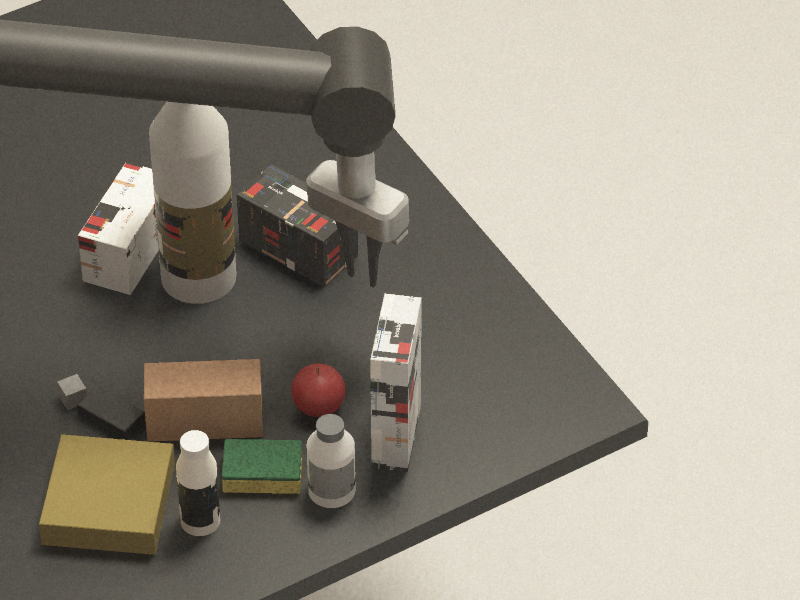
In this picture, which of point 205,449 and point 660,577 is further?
point 660,577

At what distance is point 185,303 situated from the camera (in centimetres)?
353.3

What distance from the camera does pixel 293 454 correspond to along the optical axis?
333.7 centimetres

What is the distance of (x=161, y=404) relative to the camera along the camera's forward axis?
334.3 centimetres

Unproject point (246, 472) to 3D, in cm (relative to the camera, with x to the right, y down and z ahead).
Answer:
(-16.7, 18.8, 332.0)

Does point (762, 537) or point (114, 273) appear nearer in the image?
point (114, 273)

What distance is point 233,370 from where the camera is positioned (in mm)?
3364

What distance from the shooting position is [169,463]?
10.901 ft

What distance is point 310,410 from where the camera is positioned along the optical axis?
11.102 feet

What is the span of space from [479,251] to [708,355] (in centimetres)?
95.7

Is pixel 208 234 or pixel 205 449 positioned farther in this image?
pixel 208 234

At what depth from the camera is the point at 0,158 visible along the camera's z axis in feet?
12.139

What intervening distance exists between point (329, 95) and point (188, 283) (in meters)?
0.440

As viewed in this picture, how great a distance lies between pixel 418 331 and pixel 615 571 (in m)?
0.990

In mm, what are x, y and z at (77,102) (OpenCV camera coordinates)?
(-398, -244, 3769)

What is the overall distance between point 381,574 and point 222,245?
2.783 ft

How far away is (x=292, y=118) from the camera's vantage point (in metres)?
3.748

